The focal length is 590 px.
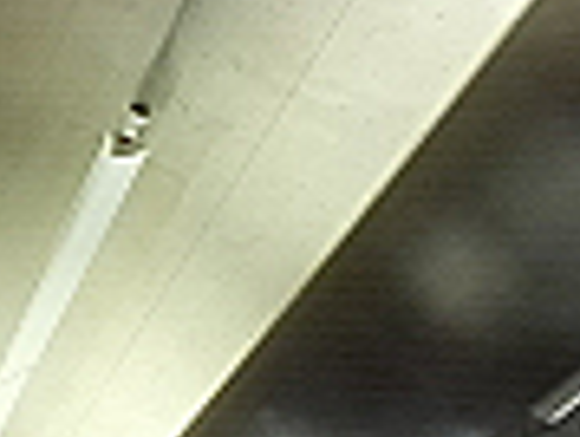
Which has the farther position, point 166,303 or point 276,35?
point 166,303

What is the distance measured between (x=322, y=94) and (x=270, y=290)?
313mm

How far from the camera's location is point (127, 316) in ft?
3.29

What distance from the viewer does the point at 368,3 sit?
0.77 meters

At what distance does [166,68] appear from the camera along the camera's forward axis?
2.678ft

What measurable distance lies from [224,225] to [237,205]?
0.132ft

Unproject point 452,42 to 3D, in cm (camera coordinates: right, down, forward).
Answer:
(19.4, -21.4, 75.6)

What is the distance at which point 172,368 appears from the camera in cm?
105.7

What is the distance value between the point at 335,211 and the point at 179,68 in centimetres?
30.1

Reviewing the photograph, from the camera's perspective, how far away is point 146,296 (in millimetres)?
980

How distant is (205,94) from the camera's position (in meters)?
0.83

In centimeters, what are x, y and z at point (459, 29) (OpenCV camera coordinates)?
(20.0, -22.8, 74.8)

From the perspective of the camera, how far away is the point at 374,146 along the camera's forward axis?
0.82 meters

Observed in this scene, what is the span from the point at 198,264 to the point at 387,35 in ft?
1.44

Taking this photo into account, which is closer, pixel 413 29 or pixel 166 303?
pixel 413 29

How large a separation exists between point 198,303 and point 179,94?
1.142ft

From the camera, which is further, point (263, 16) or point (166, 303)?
point (166, 303)

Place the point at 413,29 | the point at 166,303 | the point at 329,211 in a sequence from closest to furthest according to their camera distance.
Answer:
the point at 413,29 → the point at 329,211 → the point at 166,303

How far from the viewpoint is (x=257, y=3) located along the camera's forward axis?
78.9 cm

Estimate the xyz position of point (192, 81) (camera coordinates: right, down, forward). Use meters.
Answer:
(-0.140, -0.196, 0.831)

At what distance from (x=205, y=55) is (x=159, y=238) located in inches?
11.62

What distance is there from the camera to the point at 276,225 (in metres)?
0.88

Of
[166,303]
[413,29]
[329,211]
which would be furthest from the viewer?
[166,303]
